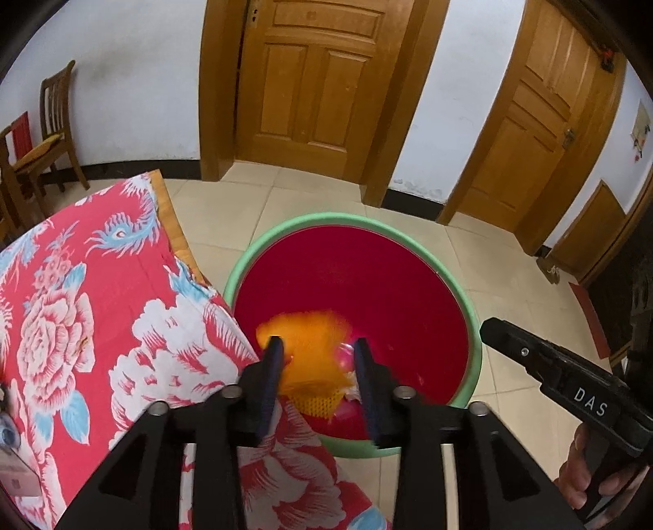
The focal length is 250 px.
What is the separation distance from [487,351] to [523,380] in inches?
10.18

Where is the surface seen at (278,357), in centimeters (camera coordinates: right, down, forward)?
(-1.8, 3.4, 10.4)

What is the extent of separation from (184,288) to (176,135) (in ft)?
4.29

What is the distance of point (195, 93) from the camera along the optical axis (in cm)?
83.2

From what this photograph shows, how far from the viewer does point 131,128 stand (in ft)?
3.00

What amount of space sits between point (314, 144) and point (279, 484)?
1454 millimetres

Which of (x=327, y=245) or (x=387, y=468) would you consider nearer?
(x=327, y=245)

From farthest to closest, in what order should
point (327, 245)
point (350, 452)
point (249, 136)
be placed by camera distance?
1. point (249, 136)
2. point (327, 245)
3. point (350, 452)

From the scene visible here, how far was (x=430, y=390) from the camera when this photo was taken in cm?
23.4

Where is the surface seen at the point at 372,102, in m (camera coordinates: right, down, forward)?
(0.260, -0.907, 1.039)

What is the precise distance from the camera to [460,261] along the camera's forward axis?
1.16 m

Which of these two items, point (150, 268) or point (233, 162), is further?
point (233, 162)

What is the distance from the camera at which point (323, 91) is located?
1030mm

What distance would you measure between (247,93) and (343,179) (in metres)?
0.77

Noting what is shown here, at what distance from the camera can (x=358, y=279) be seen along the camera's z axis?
344mm

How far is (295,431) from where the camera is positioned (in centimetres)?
12.4

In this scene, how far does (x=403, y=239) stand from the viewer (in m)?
0.28
